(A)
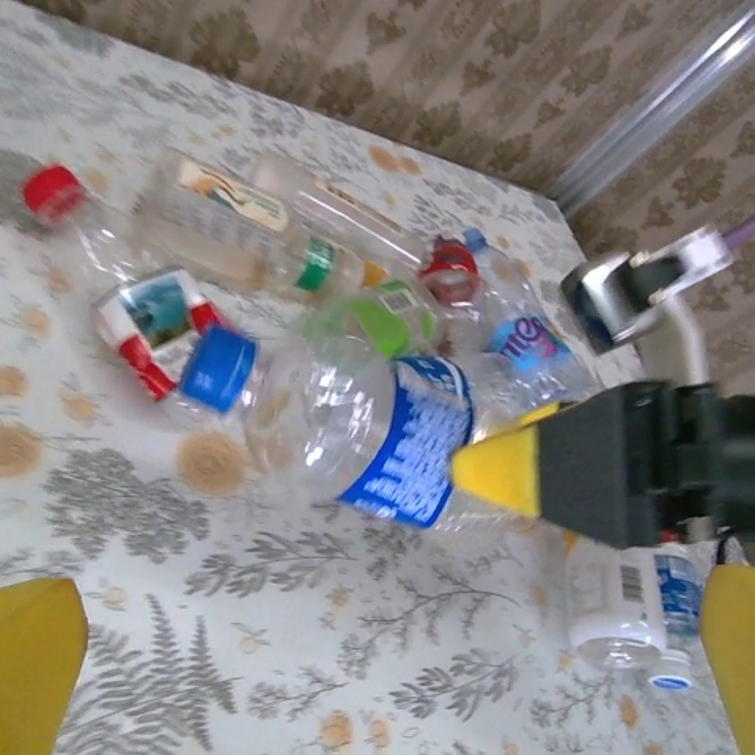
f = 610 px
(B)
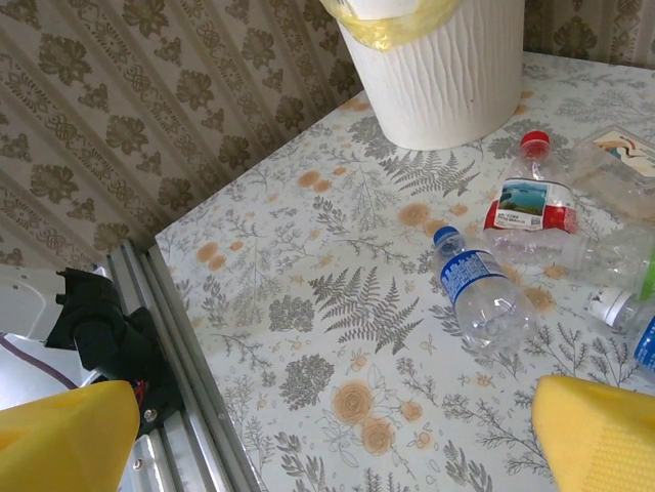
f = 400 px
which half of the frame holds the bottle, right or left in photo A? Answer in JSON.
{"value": "left"}
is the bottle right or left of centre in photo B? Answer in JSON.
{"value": "right"}
